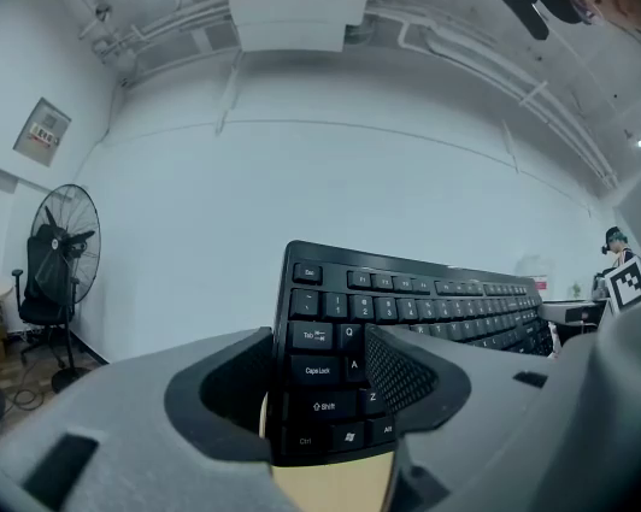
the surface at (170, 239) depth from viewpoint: 38 inches
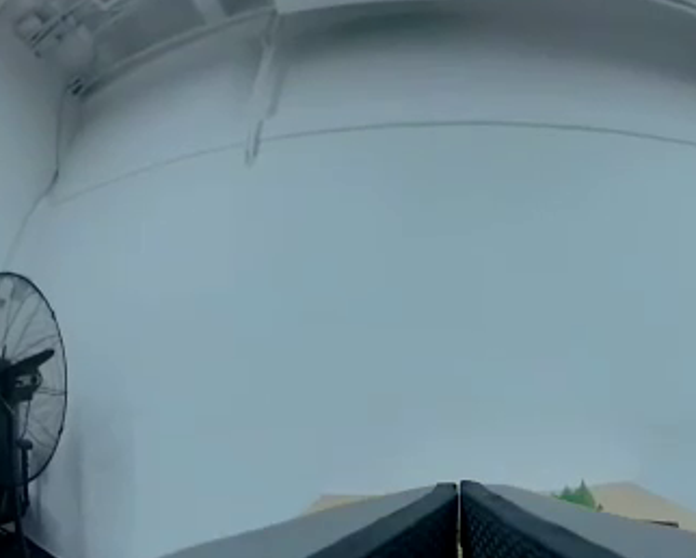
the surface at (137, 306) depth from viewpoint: 54 inches
